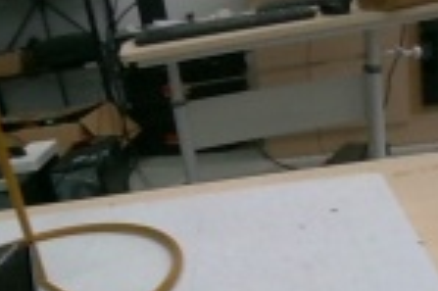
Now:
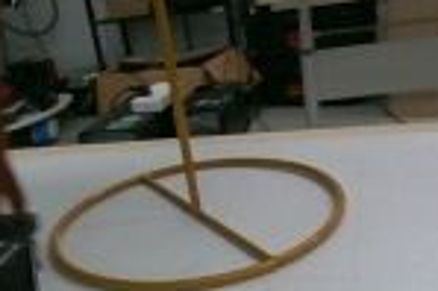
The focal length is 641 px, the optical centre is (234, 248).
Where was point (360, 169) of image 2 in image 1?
[199, 226]
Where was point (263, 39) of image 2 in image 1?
[139, 92]
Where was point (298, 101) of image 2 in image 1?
[176, 151]
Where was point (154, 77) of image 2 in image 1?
[30, 136]
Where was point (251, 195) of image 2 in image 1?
[97, 260]
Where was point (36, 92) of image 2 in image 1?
out of view
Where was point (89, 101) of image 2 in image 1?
out of view
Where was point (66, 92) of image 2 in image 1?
out of view
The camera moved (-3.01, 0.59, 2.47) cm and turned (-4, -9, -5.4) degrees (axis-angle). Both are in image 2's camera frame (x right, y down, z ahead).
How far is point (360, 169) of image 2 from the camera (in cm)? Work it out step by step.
Same point in image 1: (199, 226)
Lens distortion: small
Without the rotation = (199, 226) rotated by (4, 9, 5.4) degrees = (304, 182)
Parallax in x = 304 - 360 = -56 px
Pixels from centre = 304 - 234 = 70 px
Depth = (focal length · move right - pixels from centre · move ahead) / parallax = (641 · (-3.01) - 70 · 2.47) / (-56) = (-1929.41 - 172.9) / (-56) = -2102.31 / (-56) = 37.5 cm
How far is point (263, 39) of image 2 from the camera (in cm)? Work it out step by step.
Same point in image 1: (139, 92)
Lens distortion: small
Without the rotation = (139, 92) rotated by (4, 9, 5.4) degrees = (257, 42)
Parallax in x = 257 - 263 = -6 px, too small to triangulate
Estimated depth ≈ 285.0 cm
